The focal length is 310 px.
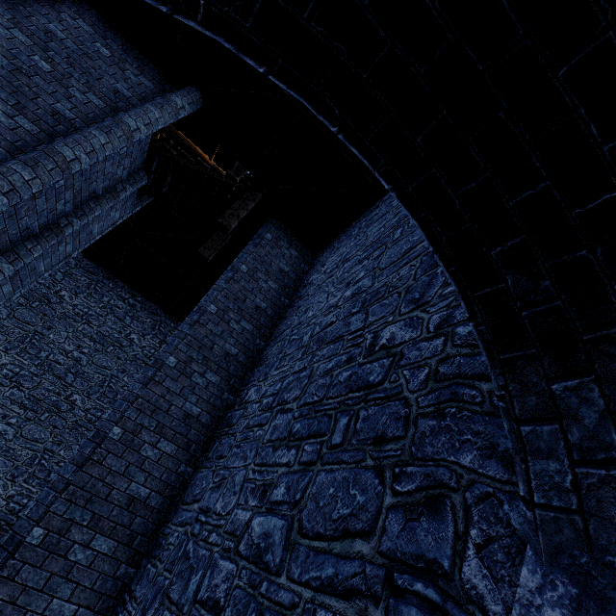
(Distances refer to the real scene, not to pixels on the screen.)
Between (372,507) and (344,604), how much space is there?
55cm

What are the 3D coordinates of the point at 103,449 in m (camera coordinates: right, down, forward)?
(-3.35, 2.31, 5.05)

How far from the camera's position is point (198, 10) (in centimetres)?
121

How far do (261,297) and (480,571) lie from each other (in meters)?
7.01

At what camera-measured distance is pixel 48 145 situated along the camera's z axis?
5.09 metres

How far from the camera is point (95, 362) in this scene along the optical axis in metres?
14.0

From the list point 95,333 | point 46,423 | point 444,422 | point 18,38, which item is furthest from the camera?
point 95,333

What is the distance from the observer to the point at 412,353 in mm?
2896

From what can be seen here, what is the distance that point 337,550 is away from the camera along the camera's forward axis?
2.16 meters

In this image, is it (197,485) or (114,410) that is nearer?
(197,485)

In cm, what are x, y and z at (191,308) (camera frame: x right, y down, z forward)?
(-583, 2, 1534)

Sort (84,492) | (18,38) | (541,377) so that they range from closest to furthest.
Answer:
(541,377) < (84,492) < (18,38)

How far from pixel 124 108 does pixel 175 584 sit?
27.4ft

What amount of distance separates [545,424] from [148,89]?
9.26 m

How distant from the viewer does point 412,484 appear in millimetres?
2033

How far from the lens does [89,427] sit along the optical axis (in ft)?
42.9

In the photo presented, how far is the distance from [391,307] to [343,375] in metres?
1.02

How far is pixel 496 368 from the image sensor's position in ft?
5.19

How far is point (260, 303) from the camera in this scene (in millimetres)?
7906

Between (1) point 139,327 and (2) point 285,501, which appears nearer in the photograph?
(2) point 285,501

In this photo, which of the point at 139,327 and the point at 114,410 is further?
the point at 139,327

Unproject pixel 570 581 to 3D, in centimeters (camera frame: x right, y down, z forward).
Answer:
(91, 95, 107)

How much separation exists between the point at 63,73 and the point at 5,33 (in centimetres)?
97
